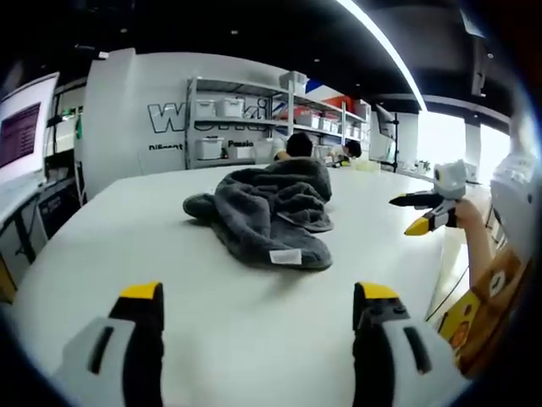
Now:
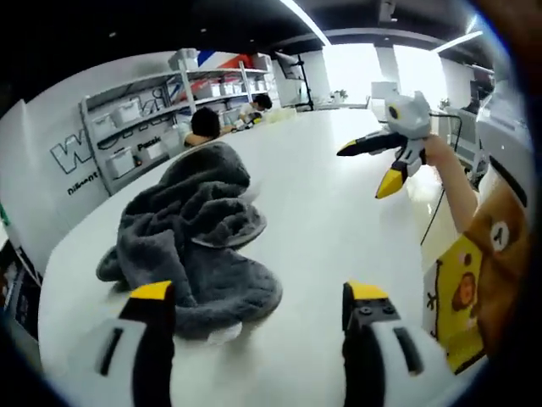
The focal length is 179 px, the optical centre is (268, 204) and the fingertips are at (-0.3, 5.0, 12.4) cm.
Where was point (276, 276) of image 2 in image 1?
[330, 255]
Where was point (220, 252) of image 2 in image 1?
[296, 227]
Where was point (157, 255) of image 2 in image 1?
[254, 207]
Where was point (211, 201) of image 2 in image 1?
[302, 194]
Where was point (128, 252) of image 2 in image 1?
[228, 197]
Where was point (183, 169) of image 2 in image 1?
[287, 167]
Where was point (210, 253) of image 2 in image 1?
[288, 226]
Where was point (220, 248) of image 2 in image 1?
[298, 225]
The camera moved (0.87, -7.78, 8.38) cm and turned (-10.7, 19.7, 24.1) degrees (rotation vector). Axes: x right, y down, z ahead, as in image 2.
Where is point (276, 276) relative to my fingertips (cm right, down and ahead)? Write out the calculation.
Same point in image 1: (330, 255)
Lens distortion: small
Without the rotation = (330, 255) rotated by (10.7, -19.7, -24.1) degrees = (274, 204)
Shift in y = 204 - 276 = -72 px
Pixels from centre = 204 - 204 = 0 px
Depth = (focal length * move down - pixels from centre * move ahead) / shift = (179 * (-7.78) - 0 * 8.38) / (-72) = (-1392.62 - 0) / (-72) = -1392.62 / (-72) = 19.3 cm
Right of the camera ~ 1.0 cm
Down from the camera ~ 8.2 cm
Offset = (right, down, depth) - fingertips = (1.0, 8.2, 19.3) - (-0.3, 5.0, 12.4) = (1.3, 3.2, 6.9) cm
Between the fingers? no
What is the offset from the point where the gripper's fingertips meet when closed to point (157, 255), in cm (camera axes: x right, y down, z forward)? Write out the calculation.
Same point in image 1: (254, 207)
Lens distortion: too large to triangulate
Depth ~ 17.7 cm
Right of the camera ~ -13.2 cm
Down from the camera ~ 6.1 cm
Offset = (right, down, depth) - fingertips = (-13.2, 6.1, 17.7) - (-0.3, 5.0, 12.4) = (-12.9, 1.1, 5.3) cm
Between the fingers? no
